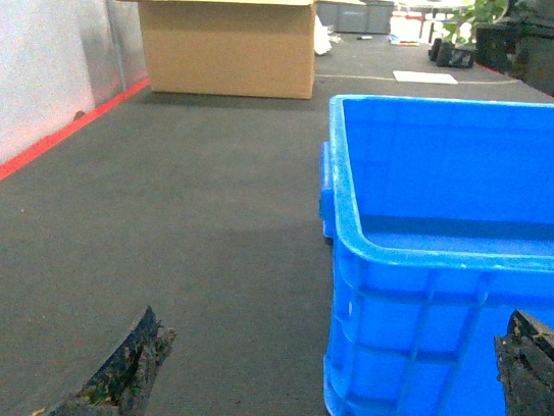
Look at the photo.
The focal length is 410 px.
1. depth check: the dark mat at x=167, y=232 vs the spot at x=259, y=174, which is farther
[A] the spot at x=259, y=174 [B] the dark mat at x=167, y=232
A
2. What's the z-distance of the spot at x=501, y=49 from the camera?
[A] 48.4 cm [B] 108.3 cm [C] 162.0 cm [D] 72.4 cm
C
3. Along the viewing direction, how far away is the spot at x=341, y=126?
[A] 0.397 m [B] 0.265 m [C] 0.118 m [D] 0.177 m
A
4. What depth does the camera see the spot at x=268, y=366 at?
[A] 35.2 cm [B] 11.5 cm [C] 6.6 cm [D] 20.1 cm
A
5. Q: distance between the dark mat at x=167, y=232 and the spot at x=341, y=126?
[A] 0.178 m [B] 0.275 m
B
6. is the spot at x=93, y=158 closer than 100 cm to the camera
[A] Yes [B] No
A
